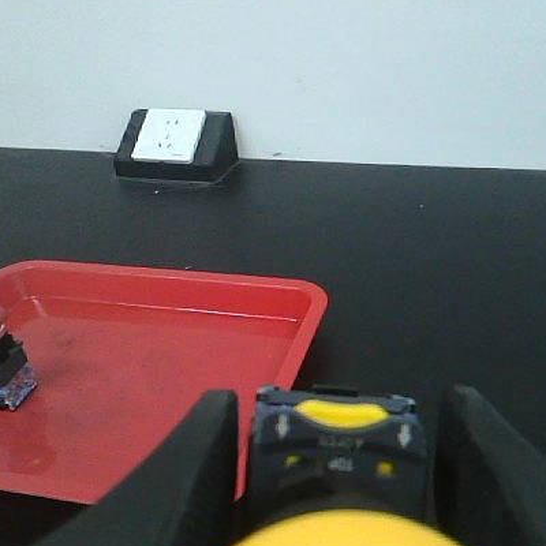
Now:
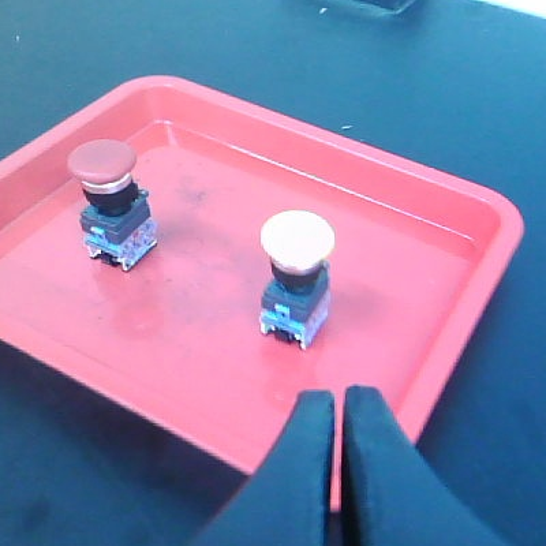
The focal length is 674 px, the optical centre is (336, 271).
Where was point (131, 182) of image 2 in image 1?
[6, 333]
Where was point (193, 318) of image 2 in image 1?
[76, 429]
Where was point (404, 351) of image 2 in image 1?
hidden
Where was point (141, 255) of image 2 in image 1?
[24, 396]
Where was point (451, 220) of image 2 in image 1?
[277, 311]
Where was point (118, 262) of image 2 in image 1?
[5, 405]
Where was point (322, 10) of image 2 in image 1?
[156, 192]
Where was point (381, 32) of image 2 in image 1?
[206, 197]
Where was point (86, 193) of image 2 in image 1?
out of view
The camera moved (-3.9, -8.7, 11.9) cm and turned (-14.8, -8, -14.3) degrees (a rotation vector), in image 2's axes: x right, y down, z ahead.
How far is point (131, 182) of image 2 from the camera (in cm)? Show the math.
Match in image 1: (6, 333)
Lens distortion: small
With the camera's turn undone = (6, 333) rotated by (14.8, 8, 14.3) degrees = (126, 91)
Disparity in y = 91 - 182 = -91 px
Pixels from centre = 91 - 271 = -180 px
Depth = (focal length * move down - pixels from centre * move ahead) / disparity = (674 * (-8.7) - (-180) * 11.9) / (-91) = (-5863.8 - (-2142)) / (-91) = -3721.8 / (-91) = 40.9 cm
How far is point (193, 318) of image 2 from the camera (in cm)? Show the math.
Match in image 1: (76, 429)
Lens distortion: small
With the camera's turn undone = (76, 429) rotated by (14.8, 8, 14.3) degrees = (174, 197)
Disparity in y = 197 - 318 = -121 px
Pixels from centre = 197 - 271 = -74 px
Depth = (focal length * move down - pixels from centre * move ahead) / disparity = (674 * (-8.7) - (-74) * 11.9) / (-121) = (-5863.8 - (-880.6)) / (-121) = -4983.2 / (-121) = 41.2 cm
